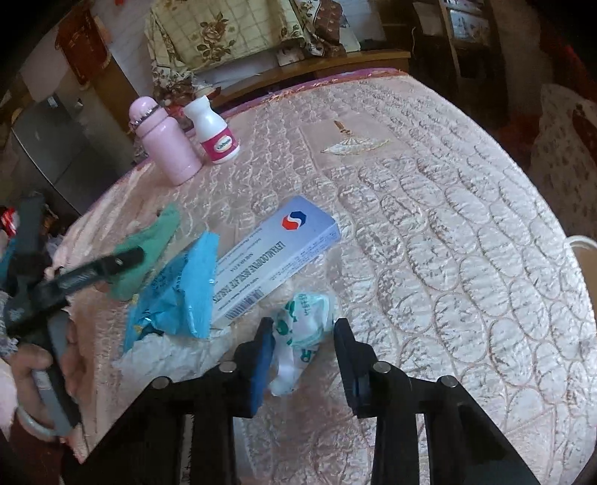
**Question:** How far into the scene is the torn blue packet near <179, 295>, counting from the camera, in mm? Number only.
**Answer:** 134

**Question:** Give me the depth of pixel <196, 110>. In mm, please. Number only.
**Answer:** 239

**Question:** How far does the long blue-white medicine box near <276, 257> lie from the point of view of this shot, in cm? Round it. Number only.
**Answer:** 15

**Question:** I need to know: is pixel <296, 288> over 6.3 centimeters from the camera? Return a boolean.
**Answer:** True

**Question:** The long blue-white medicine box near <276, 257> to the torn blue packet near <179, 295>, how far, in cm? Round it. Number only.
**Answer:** 7

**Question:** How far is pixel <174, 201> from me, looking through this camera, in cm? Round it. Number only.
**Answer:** 30

